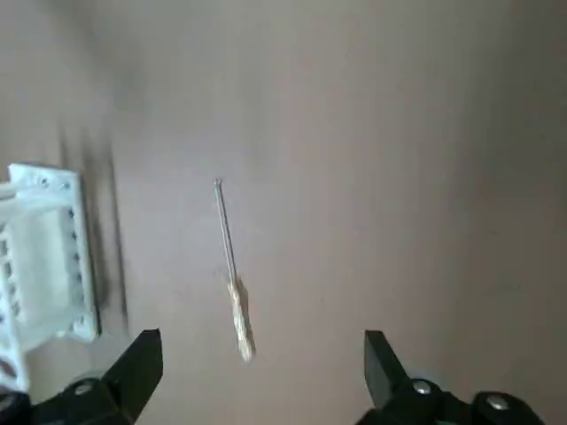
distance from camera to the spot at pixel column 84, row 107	36 centimeters
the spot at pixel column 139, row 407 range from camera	12 centimeters
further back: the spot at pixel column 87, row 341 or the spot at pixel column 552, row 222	The spot at pixel column 87, row 341
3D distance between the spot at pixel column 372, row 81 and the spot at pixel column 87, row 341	47 centimeters
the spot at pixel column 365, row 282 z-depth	31 centimeters
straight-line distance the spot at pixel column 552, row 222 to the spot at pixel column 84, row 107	43 centimeters
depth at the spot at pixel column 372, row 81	26 centimeters
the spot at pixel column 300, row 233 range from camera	31 centimeters
